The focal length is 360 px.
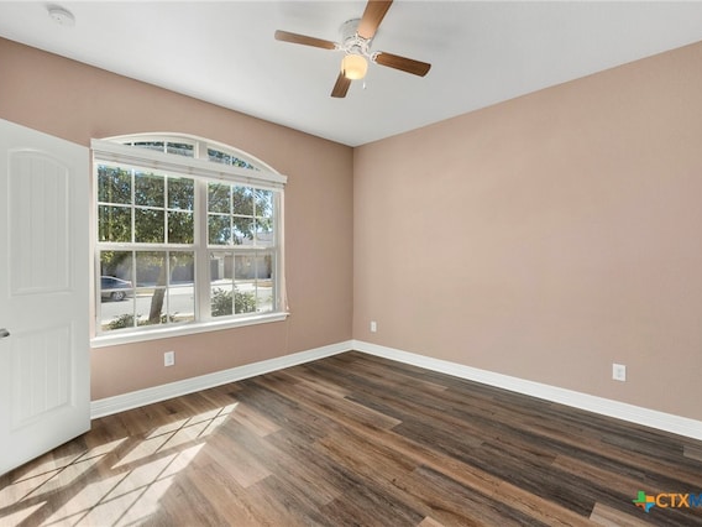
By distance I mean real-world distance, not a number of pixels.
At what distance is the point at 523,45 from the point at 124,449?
3895mm

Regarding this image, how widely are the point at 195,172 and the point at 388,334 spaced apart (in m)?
2.87

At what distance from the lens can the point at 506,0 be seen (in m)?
2.10

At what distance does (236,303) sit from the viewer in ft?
12.6

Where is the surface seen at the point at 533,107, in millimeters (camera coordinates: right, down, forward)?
(1663, -1430, 3292)

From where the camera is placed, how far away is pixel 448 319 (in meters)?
3.94

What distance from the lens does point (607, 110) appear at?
2.90 m

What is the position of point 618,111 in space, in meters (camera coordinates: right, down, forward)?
(2.11, -1.19, 2.85)

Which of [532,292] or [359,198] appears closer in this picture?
[532,292]

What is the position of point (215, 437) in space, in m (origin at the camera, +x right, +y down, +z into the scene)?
(-0.97, 1.24, 2.51)

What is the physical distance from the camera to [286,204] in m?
4.11

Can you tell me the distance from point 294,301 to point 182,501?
2.53 m

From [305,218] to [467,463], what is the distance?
9.97 ft

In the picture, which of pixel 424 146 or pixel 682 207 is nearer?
pixel 682 207

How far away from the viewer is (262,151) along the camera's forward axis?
3.88m

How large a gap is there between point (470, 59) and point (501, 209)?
4.64 ft

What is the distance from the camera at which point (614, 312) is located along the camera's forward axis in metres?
2.89

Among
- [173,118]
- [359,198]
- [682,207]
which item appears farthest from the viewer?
[359,198]

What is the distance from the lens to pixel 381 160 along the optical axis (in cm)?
458

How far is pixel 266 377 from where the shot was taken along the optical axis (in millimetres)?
3737

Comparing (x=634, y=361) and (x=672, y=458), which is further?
(x=634, y=361)

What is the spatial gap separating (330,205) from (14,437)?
3557 millimetres

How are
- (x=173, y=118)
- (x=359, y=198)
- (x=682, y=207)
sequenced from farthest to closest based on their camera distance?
(x=359, y=198) > (x=173, y=118) > (x=682, y=207)
